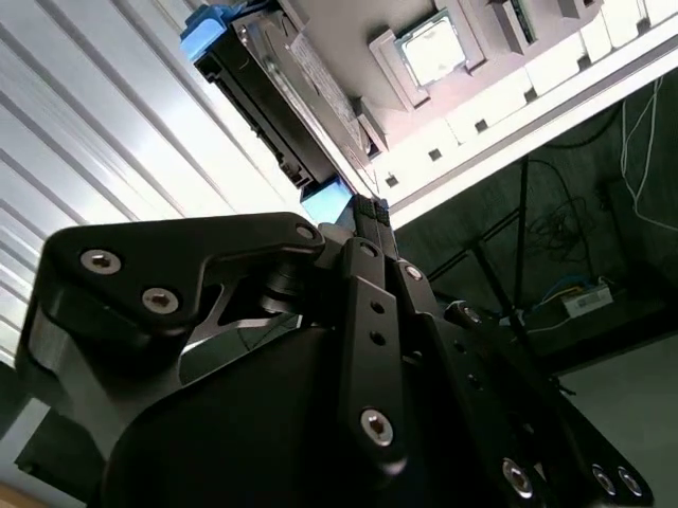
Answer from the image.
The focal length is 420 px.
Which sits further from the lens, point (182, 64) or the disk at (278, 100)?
Point (182, 64).
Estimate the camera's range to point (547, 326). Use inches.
61.4 in.
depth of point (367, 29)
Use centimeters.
27.5 cm.
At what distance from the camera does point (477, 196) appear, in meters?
1.257 m.
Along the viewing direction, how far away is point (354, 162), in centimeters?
18.8 cm.
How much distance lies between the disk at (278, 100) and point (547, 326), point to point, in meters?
1.652 m.
